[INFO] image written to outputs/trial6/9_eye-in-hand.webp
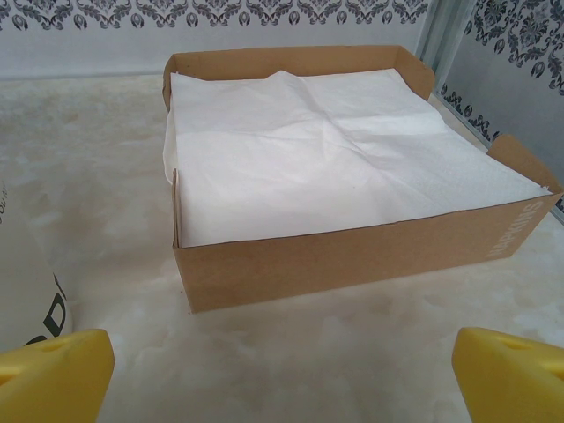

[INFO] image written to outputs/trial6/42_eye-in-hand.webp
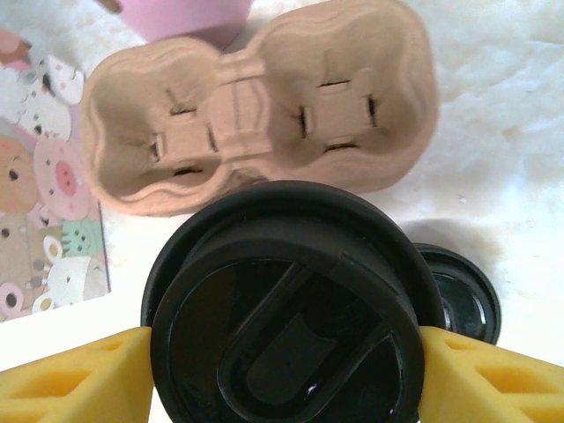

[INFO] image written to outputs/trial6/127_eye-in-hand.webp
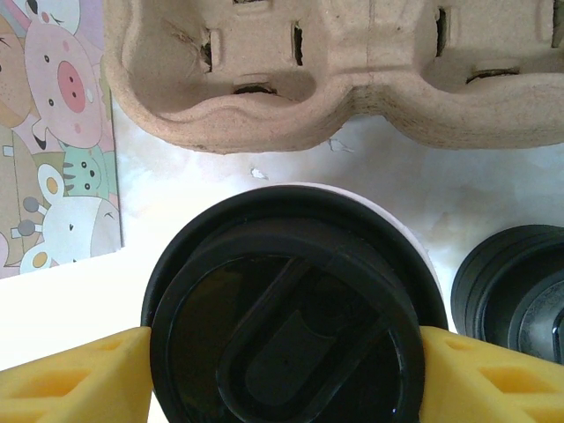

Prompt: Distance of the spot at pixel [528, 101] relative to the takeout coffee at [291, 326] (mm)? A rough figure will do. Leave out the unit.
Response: 103

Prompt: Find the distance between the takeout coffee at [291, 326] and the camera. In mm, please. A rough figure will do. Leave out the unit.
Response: 88

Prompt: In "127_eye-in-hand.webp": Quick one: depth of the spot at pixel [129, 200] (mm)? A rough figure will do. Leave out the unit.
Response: 235

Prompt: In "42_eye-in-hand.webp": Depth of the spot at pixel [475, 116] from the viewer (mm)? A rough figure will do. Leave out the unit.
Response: 251

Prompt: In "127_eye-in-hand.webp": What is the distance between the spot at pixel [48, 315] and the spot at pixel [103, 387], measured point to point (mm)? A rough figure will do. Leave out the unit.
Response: 232

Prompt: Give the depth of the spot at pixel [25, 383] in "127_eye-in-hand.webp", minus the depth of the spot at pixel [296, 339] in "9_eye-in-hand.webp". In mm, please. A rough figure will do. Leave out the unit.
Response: -113

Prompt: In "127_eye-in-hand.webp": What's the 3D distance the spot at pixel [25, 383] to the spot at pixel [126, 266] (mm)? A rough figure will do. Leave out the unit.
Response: 180

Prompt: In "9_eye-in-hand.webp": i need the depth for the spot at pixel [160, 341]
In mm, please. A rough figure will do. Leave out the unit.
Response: 176

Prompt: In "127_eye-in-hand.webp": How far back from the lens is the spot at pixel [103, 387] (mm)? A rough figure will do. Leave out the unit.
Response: 67

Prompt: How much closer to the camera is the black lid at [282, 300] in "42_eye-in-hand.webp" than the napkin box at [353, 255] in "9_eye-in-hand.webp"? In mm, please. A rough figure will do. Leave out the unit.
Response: 95

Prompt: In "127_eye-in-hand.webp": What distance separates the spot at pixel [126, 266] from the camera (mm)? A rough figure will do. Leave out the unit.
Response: 237

